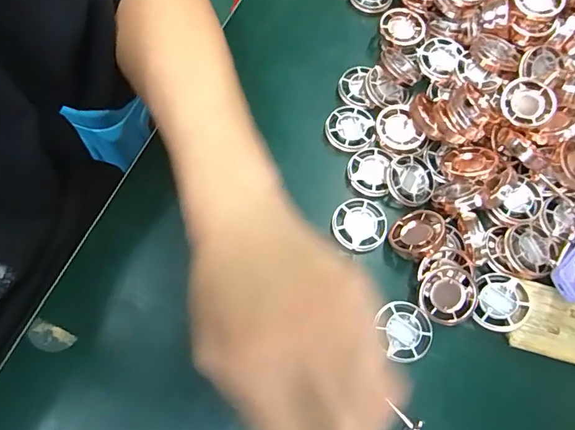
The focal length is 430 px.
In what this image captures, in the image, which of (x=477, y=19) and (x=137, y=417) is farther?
(x=477, y=19)

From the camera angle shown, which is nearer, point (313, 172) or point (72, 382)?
point (72, 382)

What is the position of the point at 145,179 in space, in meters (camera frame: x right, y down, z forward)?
(-0.110, -0.027, 0.334)

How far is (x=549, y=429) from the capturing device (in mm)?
278

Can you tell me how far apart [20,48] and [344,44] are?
0.254m

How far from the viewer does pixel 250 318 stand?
0.595 ft

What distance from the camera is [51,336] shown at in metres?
0.282

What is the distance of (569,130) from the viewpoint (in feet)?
1.042

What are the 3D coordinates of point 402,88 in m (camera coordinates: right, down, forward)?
(0.095, -0.104, 0.359)

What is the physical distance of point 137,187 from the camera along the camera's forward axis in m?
0.333

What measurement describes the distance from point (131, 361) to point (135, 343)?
0.041 ft

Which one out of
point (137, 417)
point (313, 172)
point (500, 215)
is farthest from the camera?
point (313, 172)

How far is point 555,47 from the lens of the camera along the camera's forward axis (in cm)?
35.4

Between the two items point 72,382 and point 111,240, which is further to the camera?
point 111,240

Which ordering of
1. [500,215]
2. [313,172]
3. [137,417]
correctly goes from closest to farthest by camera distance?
[137,417] < [500,215] < [313,172]

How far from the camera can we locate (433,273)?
0.296 meters

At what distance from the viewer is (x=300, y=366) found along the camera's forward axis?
0.169 metres

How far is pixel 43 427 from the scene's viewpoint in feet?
0.901

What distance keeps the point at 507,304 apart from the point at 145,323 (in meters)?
0.252

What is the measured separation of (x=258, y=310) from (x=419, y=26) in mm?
312

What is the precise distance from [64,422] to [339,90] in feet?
1.030

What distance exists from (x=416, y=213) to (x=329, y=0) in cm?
22.6

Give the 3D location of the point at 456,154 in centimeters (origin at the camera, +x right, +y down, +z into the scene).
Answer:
(13.0, -4.6, 33.3)
